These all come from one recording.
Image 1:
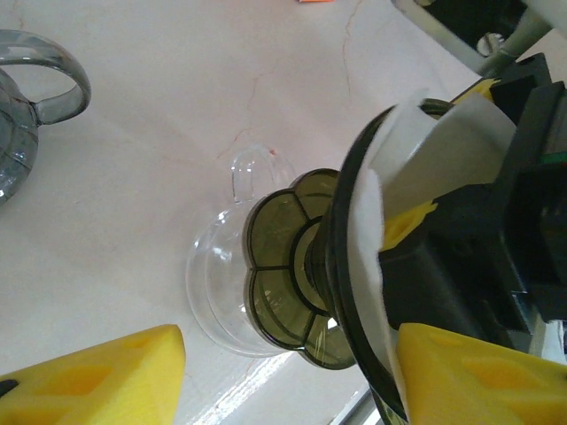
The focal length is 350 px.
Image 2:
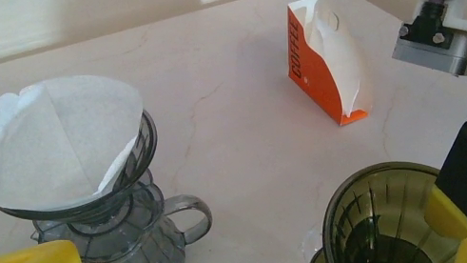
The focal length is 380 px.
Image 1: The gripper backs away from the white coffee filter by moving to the left.
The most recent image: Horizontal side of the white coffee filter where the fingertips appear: right
